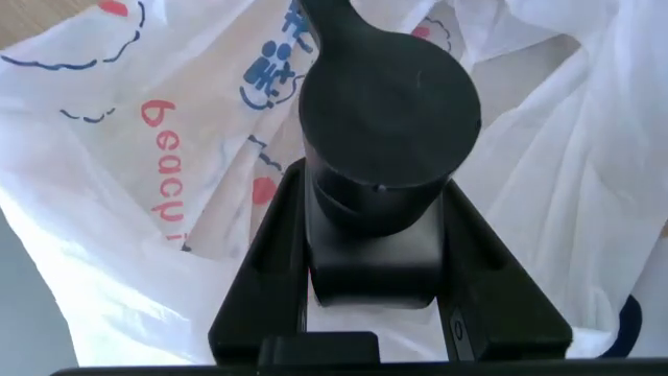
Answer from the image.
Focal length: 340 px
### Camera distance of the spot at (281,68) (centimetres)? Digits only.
20.0

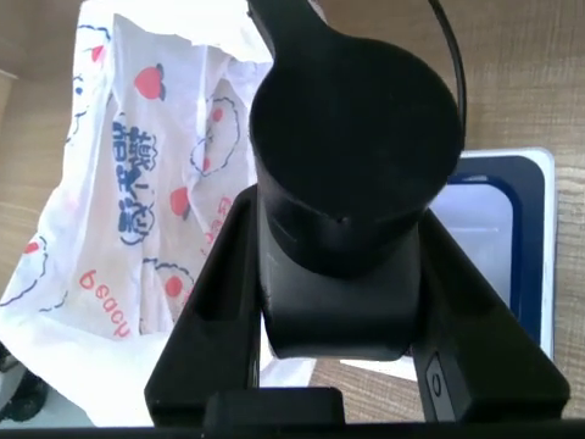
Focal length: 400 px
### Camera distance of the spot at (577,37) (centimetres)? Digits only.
22.2

